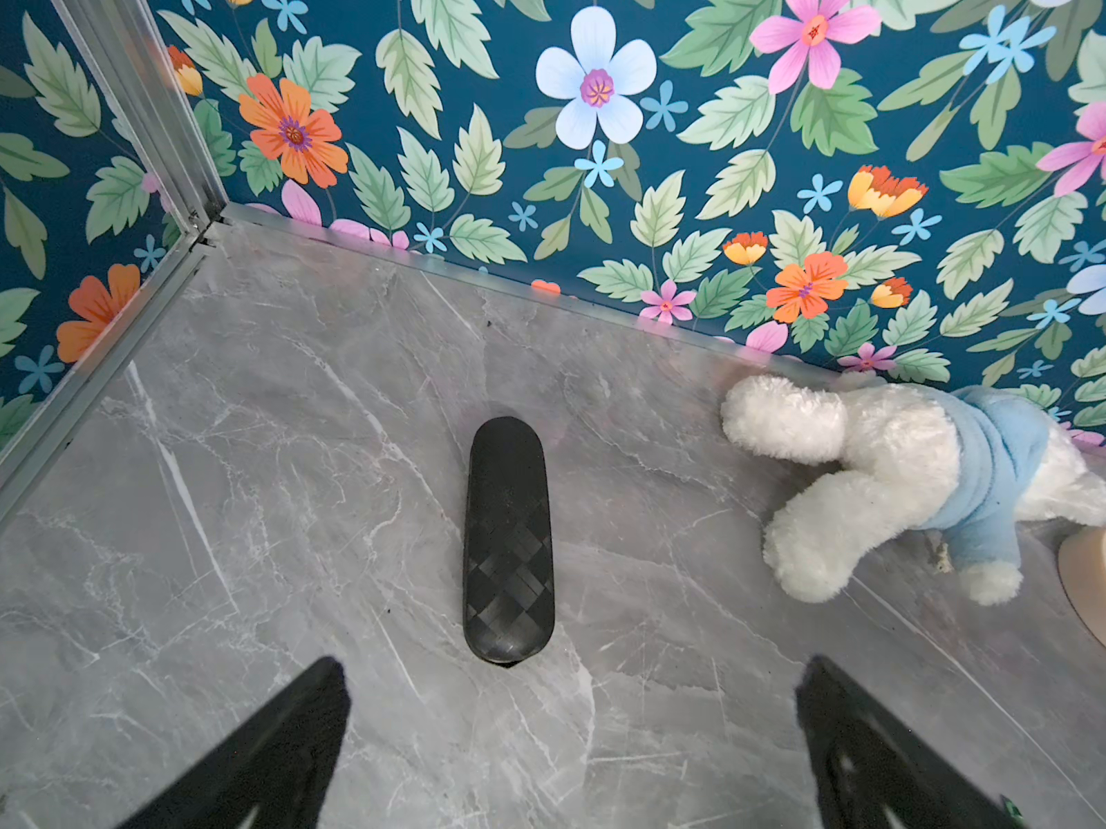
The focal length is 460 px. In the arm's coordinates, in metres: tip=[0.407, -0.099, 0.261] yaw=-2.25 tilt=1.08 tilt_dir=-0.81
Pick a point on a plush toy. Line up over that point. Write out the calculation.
Plush toy: at (964, 461)
Spot straight below the gripper: (484, 726)
Gap right in the picture ≈ 0.339 m
Gap up in the picture ≈ 0.162 m
Picture right, in the arm's axes = (cos(yaw), sin(yaw)) = (cos(-2.25), sin(-2.25)) = (-0.628, -0.778)
Picture up, in the arm's axes = (-sin(yaw), cos(yaw)) = (0.778, -0.628)
Move = gap right × picture right + gap up × picture up = 0.339 × (-0.628, -0.778) + 0.162 × (0.778, -0.628) = (-0.087, -0.365) m
Goal = tip + move = (0.407, -0.099) + (-0.087, -0.365) = (0.320, -0.464) m
Length of the move = √((-0.087)² + (-0.365)²) = 0.375 m
Already lined up (within 0.02 m)? 0.375 ≥ 0.02, so no
